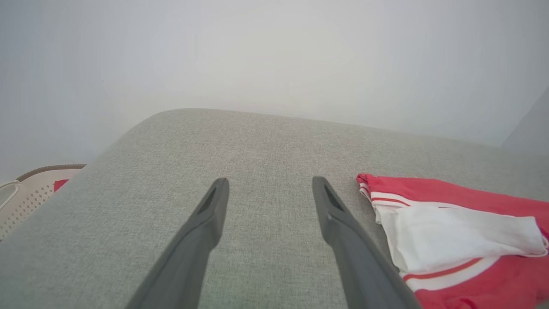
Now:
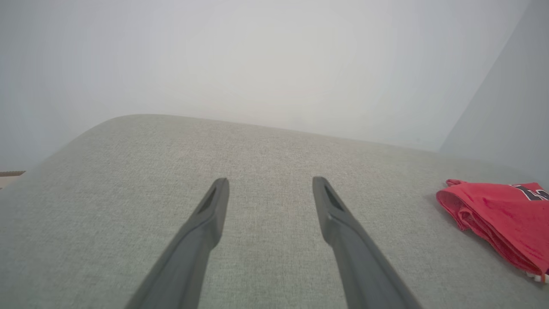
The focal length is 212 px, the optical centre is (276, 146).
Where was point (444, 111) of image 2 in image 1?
[515, 99]
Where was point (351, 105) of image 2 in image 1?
[405, 94]
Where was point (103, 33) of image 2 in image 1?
[144, 26]
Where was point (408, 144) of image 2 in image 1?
[470, 137]
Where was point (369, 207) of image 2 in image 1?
hidden
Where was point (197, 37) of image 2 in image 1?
[238, 25]
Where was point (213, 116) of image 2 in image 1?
[252, 109]
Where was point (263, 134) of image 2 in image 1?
[313, 130]
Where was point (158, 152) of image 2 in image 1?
[208, 152]
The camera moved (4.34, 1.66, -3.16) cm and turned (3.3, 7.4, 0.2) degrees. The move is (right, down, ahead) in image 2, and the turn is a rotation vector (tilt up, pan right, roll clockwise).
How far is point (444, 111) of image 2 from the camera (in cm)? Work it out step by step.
Same point in image 1: (515, 99)
Lens distortion: too large to triangulate
Estimated depth ≈ 68.6 cm
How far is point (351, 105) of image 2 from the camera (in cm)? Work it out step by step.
Same point in image 1: (405, 94)
Lens distortion: small
Corrected for the turn = (405, 94) rotated by (-3.3, -7.4, -0.2) degrees = (369, 109)
Disparity in x = 369 − 351 = 18 px
Pixels from centre = 369 − 276 = 93 px
Depth = (focal length × move right − pixels from centre × move ahead) ÷ disparity = (212 × 4.34 − 93 × (-3.16)) ÷ 18 = (920.08 − (-293.88)) ÷ 18 = 1213.96 ÷ 18 = 67.4 cm
